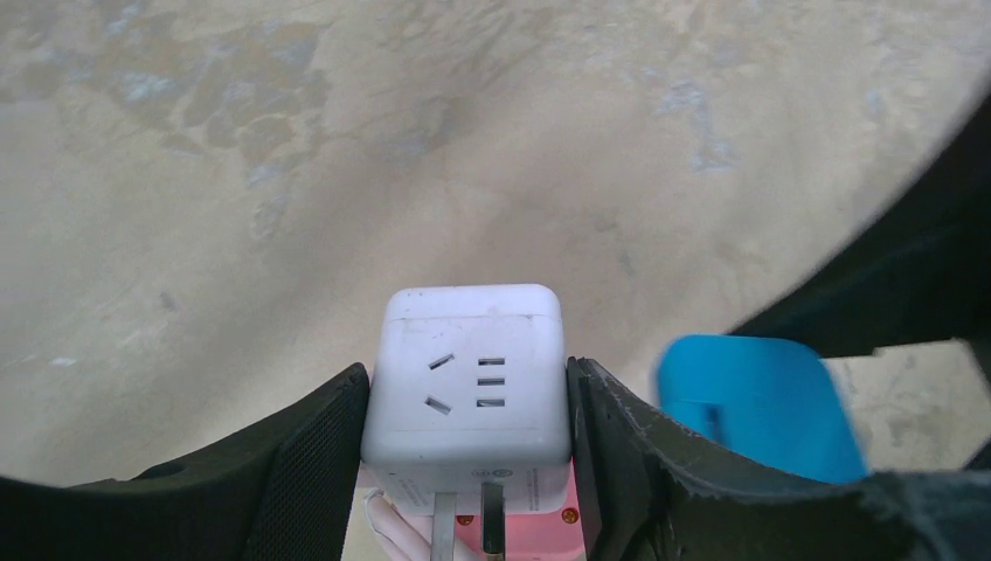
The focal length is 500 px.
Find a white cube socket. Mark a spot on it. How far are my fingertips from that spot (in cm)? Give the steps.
Where the fingertips would meet: pixel (476, 367), depth ~ 14.8 cm
White cube socket: pixel (465, 423), depth ~ 13.0 cm
Forward = object depth - fingertip depth = 13.0 - 14.8 = -1.8 cm
Right of the fingertips ~ -0.2 cm
Down from the fingertips ~ 1.2 cm
Distance = sqrt(forward**2 + right**2 + down**2) = sqrt((-1.8)**2 + (-0.2)**2 + 1.2**2) = 2.2 cm
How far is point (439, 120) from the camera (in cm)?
26.7
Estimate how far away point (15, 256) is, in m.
0.237
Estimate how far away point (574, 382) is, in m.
0.136
